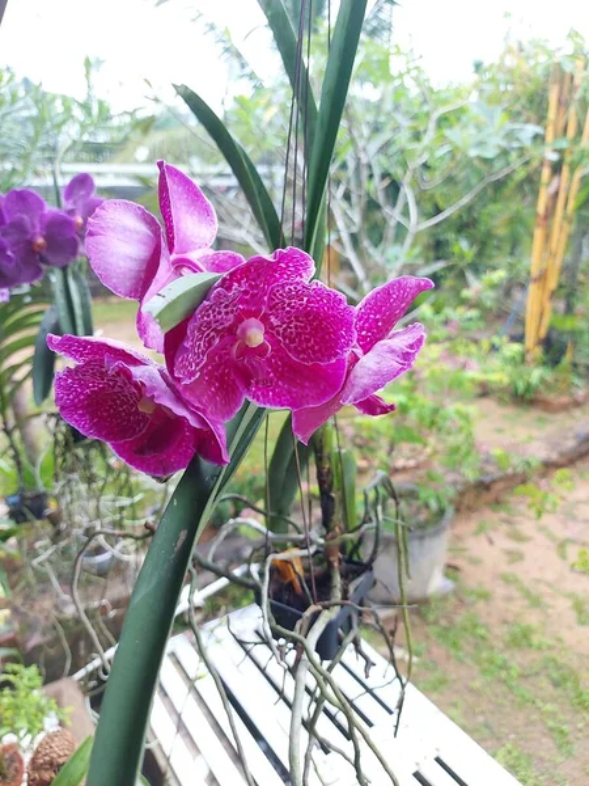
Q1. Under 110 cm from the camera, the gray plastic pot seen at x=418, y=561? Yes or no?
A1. no

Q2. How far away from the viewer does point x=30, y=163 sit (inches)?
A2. I'd say 56.0 in.

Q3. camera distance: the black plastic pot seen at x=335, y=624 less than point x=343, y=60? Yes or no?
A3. no

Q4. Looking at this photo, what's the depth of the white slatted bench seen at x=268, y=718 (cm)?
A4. 96.9 cm from the camera.

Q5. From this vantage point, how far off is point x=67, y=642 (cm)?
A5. 142.4 cm or so.

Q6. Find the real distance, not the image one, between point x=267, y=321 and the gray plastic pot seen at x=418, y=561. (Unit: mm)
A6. I'd say 1172 mm.

